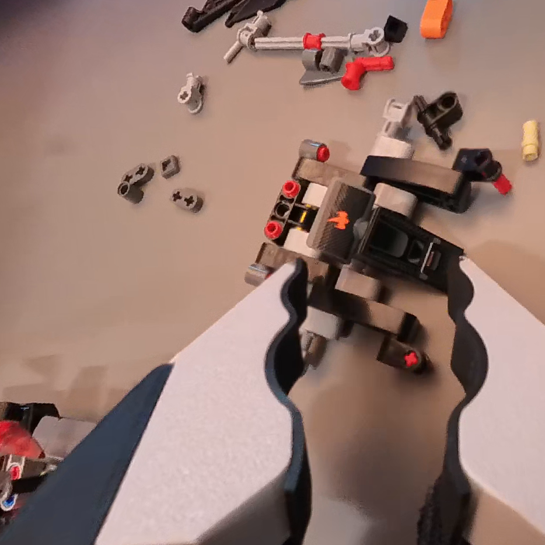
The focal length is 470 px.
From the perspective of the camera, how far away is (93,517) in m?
0.069

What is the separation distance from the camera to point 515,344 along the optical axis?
8.7 centimetres

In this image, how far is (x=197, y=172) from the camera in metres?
0.224

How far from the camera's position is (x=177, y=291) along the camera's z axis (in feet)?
0.687

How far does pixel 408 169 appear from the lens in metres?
0.150

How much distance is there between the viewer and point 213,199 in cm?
21.4

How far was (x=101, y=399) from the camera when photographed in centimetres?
21.2

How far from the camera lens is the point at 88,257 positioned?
244 millimetres
